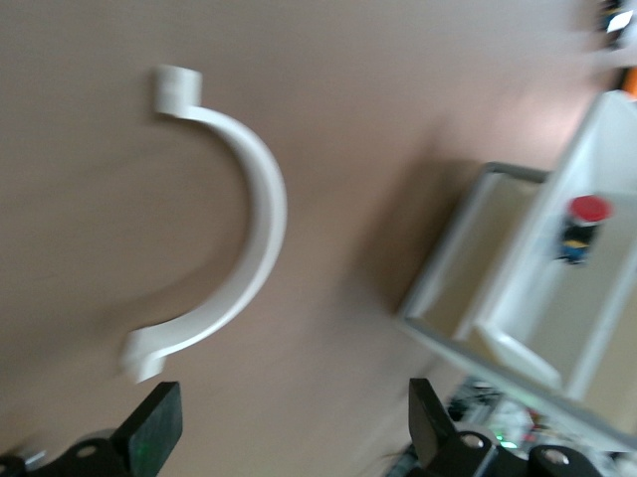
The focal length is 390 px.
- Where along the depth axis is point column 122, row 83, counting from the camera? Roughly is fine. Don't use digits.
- twenty centimetres
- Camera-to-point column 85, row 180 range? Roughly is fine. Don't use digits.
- twenty-one centimetres
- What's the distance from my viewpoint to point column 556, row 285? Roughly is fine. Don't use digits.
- fifty centimetres
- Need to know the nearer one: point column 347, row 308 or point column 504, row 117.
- point column 347, row 308
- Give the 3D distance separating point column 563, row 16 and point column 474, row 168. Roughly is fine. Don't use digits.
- twenty-nine centimetres
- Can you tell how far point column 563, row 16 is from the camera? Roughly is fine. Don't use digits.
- fifty-nine centimetres
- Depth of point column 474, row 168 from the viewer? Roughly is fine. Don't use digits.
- fifty-six centimetres
